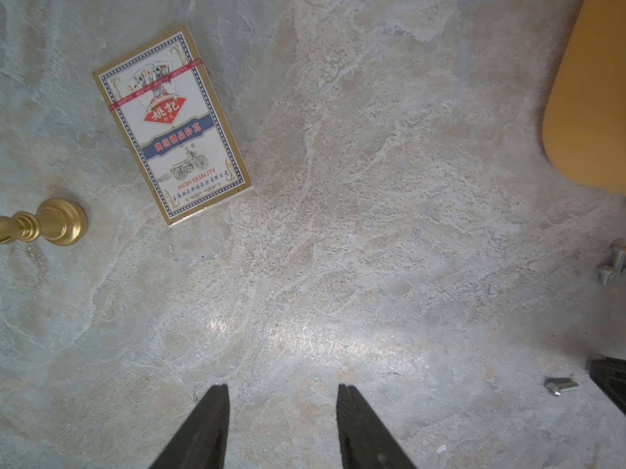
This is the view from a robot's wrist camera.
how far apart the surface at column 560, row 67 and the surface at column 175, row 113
234mm.
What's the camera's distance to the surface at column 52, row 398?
176mm.
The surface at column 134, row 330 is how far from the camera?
175mm.
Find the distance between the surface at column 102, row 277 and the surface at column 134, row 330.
42mm.
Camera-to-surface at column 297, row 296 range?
186mm.
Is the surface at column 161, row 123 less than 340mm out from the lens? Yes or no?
Yes.
